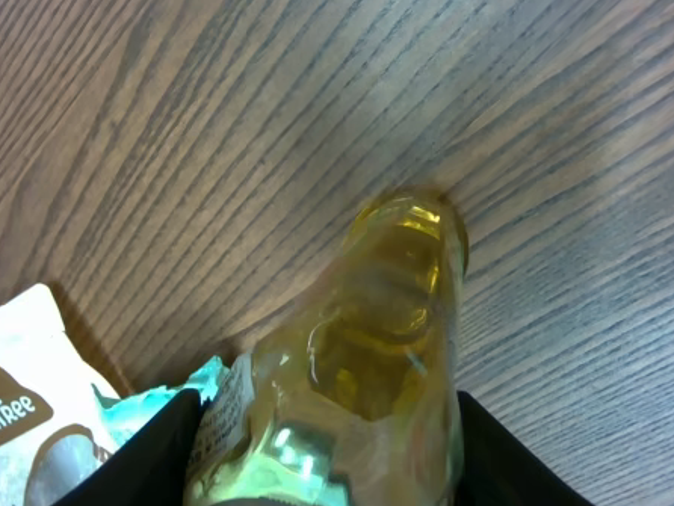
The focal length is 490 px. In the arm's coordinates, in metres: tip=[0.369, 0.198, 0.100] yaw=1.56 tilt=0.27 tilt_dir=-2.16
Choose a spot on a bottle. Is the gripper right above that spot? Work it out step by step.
Bottle: at (331, 425)
Where the gripper would land: (401, 252)
Error right in the image ≈ 0.004 m
Error up in the image ≈ 0.015 m (as if seen from straight overhead; perspective puts the point's pixel below the landing spot)
Image right, in the arm's axes = (cos(yaw), sin(yaw)) = (cos(1.56), sin(1.56)) = (0.011, 1.000)
Image up, in the arm's axes = (-sin(yaw), cos(yaw)) = (-1.000, 0.011)
Move = error right · image right + error up · image up = 0.004 · (0.011, 1.000) + 0.015 · (-1.000, 0.011) = (-0.015, 0.004) m
Goal = tip + move = (0.369, 0.198) + (-0.015, 0.004) = (0.354, 0.202) m
Length of the move = √((-0.015)² + 0.004²) = 0.016 m
Lined up (within 0.02 m)? 0.016 < 0.02, so yes
